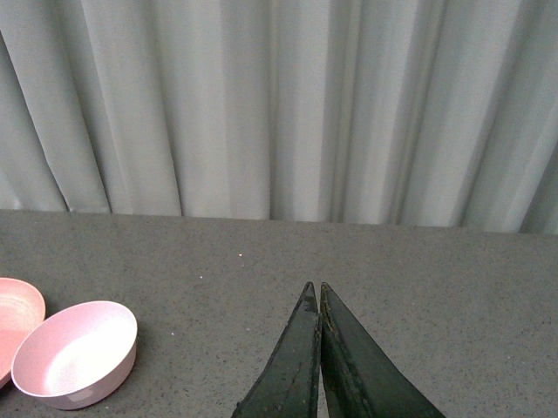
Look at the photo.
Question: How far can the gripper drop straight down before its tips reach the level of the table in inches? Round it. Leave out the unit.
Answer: 11

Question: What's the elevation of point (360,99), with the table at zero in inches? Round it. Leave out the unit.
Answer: 9

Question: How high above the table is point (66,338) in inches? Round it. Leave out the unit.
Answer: 1

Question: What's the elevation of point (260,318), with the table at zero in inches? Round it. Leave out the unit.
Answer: 0

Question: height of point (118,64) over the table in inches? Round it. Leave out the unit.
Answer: 11

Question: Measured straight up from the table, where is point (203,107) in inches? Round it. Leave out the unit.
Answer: 9

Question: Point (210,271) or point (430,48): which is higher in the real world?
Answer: point (430,48)

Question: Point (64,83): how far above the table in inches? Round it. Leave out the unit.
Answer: 10

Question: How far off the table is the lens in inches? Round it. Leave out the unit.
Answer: 14

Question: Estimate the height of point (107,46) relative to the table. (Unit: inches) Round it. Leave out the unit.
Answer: 12

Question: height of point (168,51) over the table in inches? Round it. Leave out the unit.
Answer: 12

